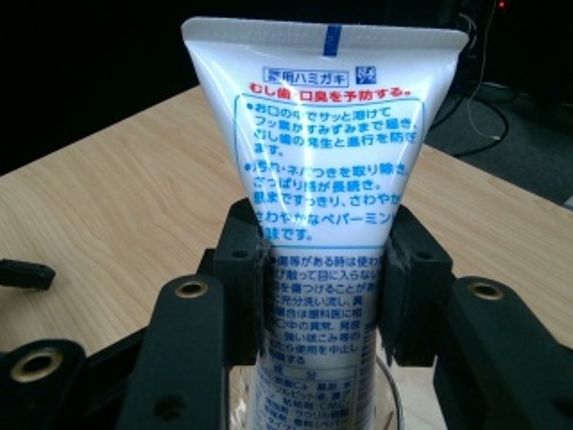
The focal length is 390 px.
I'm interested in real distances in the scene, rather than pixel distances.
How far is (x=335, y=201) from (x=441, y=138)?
1575 millimetres

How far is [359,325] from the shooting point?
90 mm

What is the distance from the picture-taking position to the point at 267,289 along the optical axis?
0.089 meters

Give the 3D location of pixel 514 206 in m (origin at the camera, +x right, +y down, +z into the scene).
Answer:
(0.215, -0.008, 0.366)

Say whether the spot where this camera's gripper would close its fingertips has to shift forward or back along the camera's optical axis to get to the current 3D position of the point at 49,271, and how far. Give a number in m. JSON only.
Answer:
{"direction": "forward", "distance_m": 0.206}

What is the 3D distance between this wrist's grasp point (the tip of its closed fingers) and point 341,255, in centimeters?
2.6

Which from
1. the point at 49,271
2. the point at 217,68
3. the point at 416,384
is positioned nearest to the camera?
the point at 217,68

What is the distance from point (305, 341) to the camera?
8.9cm

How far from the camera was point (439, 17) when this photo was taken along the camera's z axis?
146.3 cm

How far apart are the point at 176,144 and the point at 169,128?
0.039 metres

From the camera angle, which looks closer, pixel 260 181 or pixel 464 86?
pixel 260 181

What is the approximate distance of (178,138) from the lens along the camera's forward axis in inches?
18.60

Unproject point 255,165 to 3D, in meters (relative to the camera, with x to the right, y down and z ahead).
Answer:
(-0.007, -0.011, 0.087)

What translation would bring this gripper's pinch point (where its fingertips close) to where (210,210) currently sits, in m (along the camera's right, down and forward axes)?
(-0.083, -0.013, 0.272)

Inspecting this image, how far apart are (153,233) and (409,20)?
1364 millimetres

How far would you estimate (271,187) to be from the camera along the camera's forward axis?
0.284ft

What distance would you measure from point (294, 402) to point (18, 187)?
456 millimetres

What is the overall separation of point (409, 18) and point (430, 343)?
5.052 feet

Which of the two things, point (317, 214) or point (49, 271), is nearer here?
point (317, 214)

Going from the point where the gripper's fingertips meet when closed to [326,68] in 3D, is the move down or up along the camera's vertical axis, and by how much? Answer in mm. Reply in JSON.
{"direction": "up", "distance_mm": 40}

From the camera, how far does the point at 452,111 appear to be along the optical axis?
1631 mm

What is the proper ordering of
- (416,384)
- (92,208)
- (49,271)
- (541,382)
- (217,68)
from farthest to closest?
1. (92,208)
2. (49,271)
3. (416,384)
4. (217,68)
5. (541,382)

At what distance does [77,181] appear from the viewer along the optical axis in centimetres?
42.7

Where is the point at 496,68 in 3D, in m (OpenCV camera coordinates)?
(0.912, -0.634, 1.685)

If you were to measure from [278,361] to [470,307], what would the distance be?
0.045 metres

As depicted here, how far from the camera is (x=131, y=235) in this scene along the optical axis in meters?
0.366

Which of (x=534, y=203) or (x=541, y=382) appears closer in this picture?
(x=541, y=382)
